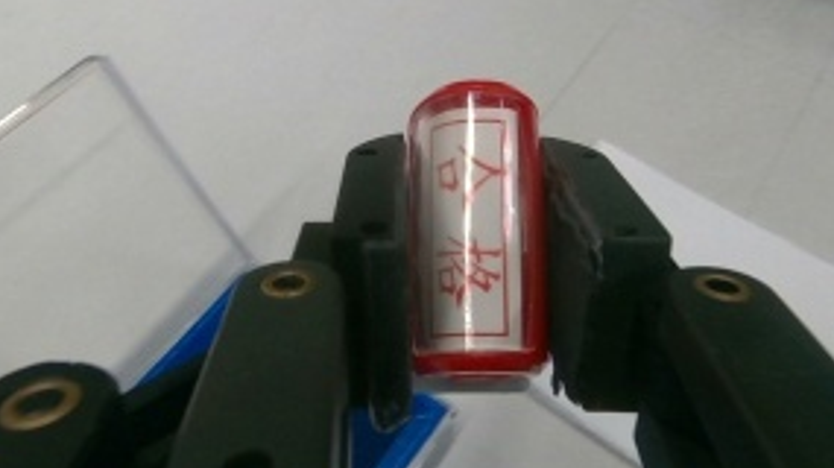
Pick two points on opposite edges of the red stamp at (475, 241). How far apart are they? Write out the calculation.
Actual span ≈ 4.7 cm
Edges: (472, 82), (478, 372)
Span in the image = √((478 − 472)² + (372 − 82)²) = 290 px
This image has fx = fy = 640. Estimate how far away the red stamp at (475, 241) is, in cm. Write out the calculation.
Depth = focal length × actual span / span in the image = 640 × 4.7 / 290 = 10.4 cm
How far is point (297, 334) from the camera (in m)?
0.069
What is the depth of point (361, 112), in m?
0.271
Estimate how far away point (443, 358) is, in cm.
9.8
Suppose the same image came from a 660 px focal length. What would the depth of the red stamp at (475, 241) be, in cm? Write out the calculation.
Depth = focal length × actual span / span in the image = 660 × 4.7 / 290 = 10.7 cm
